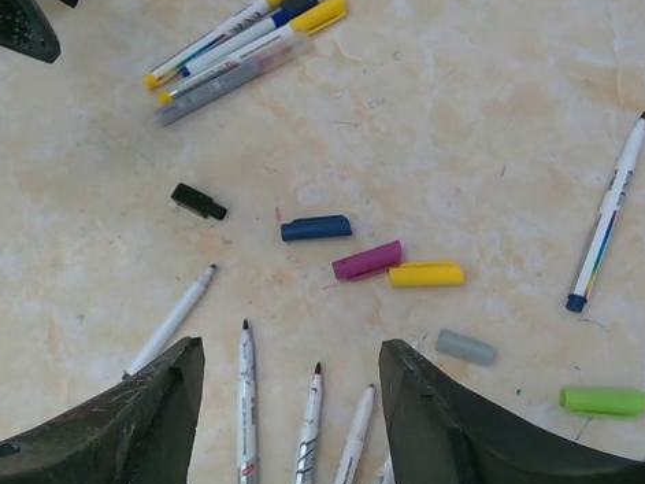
Should you shift left or right to be lined up with the yellow cap at x=433, y=273? Tell me briefly.
right
How far left/right must the TCP travel to sit in line with the pen at x=612, y=203? Tell me briefly.
For the pen at x=612, y=203: 18.2 cm to the right.
How far ahead of your fingertips is the pen at x=612, y=203, counting only the way the gripper faces? Tell me briefly.
Something like 15.0 cm.
Robot self-check: advance 5 cm in gripper direction; still short of the grey cap at x=453, y=344?
Yes
I need to line up with the blue cap at x=323, y=225. How far sideways? Tell me briefly.
Maybe 1.4 cm to the right.
do i go right to grab the grey cap at x=453, y=344?
Yes
how far is the blue cap at x=323, y=225 in front of gripper along the direction its pointing
Tell me briefly.
The blue cap at x=323, y=225: 14.8 cm.
